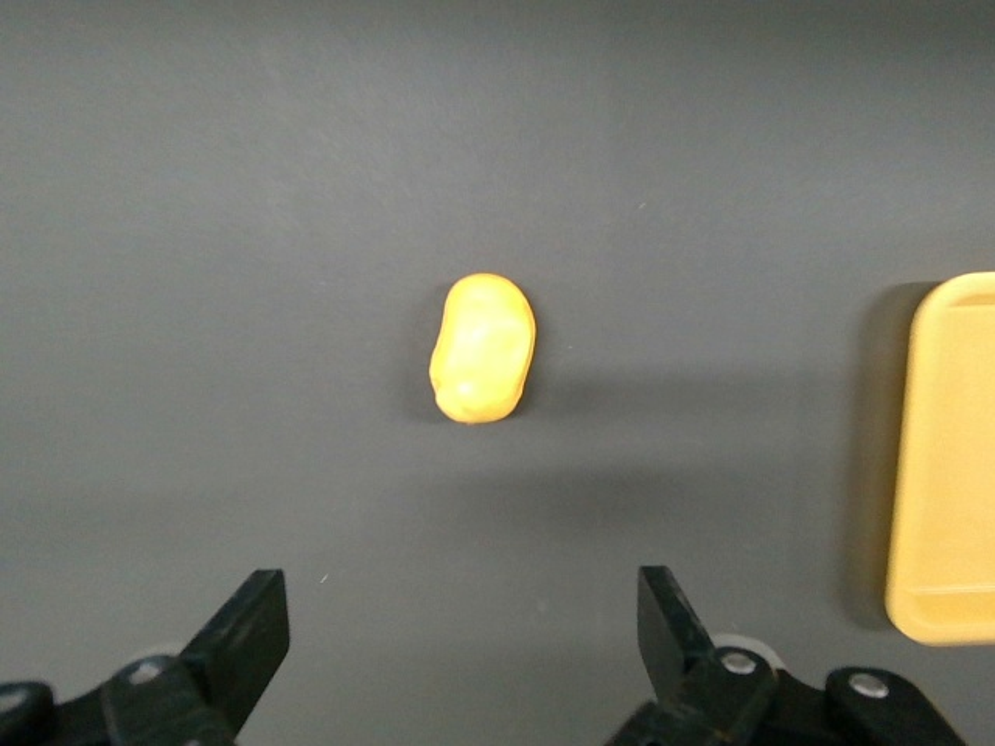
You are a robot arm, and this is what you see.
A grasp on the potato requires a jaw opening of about 0.059 m.
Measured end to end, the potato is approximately 0.092 m.
